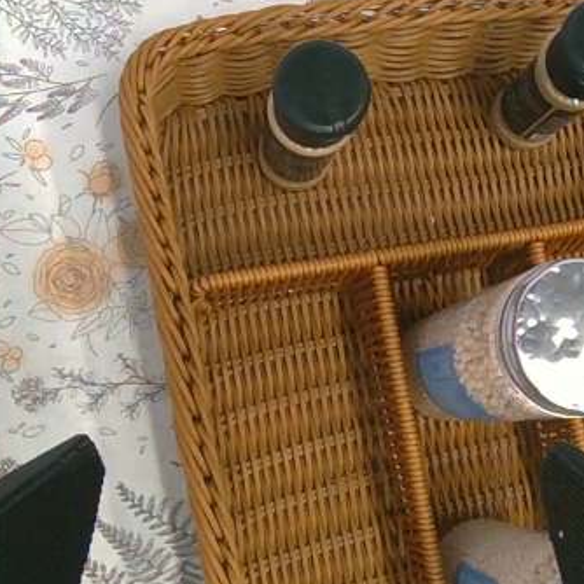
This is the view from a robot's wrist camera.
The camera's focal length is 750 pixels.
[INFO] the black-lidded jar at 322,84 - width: 4 centimetres
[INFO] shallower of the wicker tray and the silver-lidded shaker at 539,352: the silver-lidded shaker
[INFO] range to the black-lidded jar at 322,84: 31 centimetres
